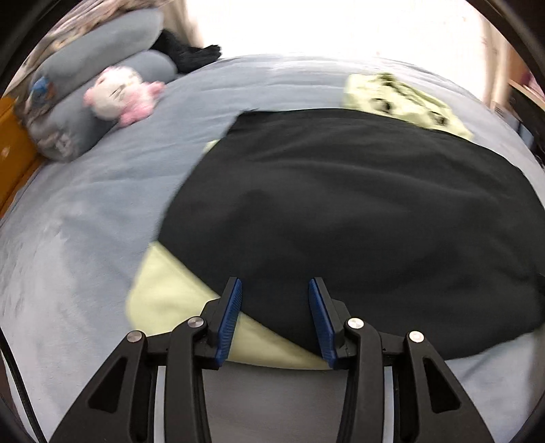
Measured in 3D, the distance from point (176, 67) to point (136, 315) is 38 in.
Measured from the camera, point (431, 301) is 4 in away.
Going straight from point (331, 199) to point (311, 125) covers 5 in.
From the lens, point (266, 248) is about 5 in away.
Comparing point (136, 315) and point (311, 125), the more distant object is point (311, 125).
